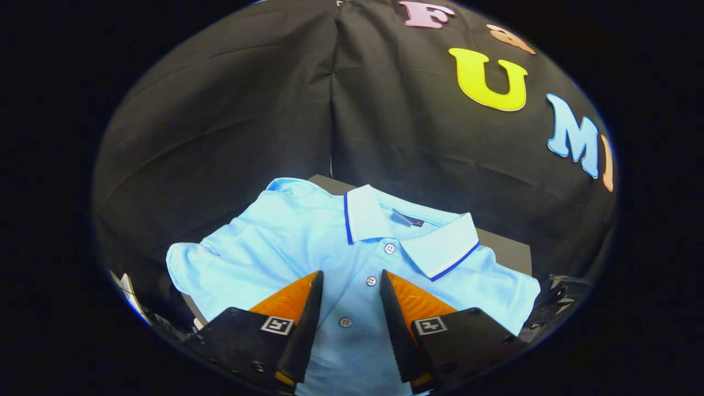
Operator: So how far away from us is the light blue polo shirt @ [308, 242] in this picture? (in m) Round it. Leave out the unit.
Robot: 0.18
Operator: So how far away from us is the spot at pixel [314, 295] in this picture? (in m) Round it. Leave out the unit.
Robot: 0.10
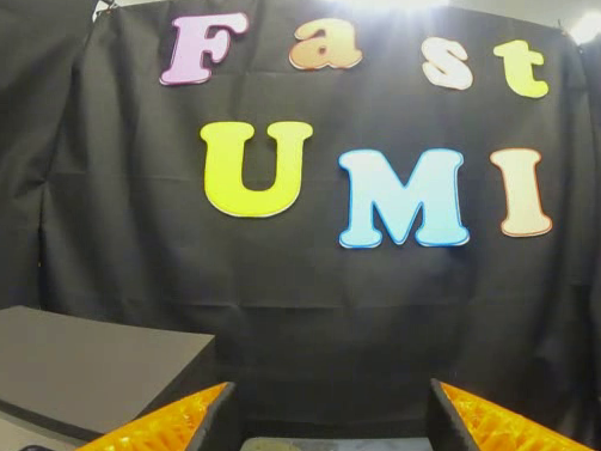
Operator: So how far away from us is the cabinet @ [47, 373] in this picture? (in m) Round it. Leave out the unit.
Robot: 0.33
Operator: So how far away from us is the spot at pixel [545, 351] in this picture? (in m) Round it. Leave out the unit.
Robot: 0.96
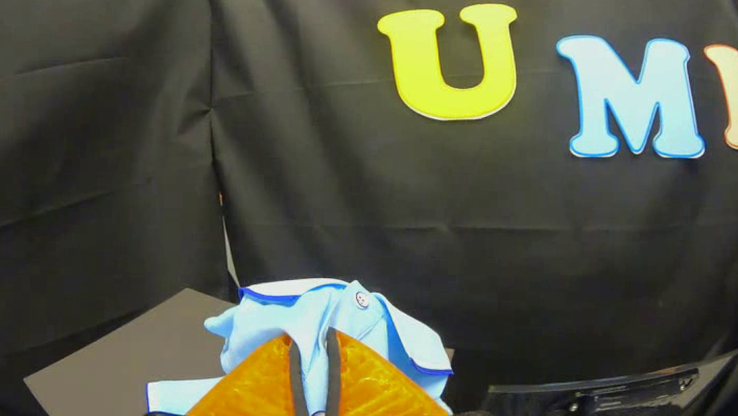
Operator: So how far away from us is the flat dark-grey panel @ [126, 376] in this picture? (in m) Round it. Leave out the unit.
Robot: 0.26
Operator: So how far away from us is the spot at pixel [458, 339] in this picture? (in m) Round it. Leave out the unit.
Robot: 0.87
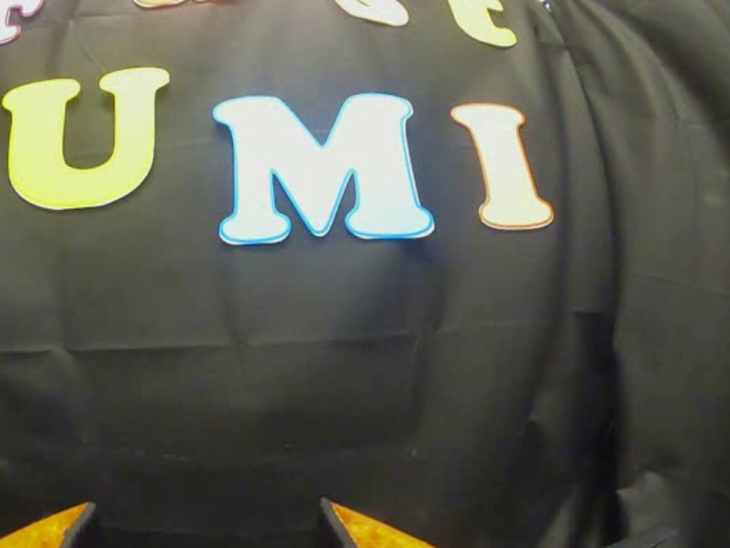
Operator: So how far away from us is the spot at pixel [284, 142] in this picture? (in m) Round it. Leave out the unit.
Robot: 0.75
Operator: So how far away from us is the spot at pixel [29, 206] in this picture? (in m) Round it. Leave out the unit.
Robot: 0.63
